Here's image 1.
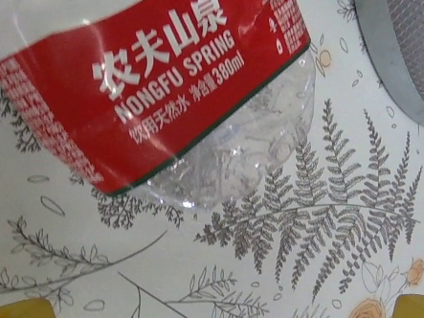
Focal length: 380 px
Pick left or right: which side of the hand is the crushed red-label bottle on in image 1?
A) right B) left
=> B) left
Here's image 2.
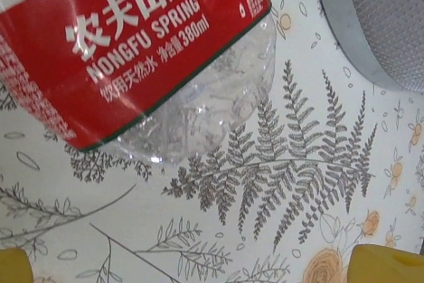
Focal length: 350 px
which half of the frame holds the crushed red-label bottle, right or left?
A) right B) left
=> B) left
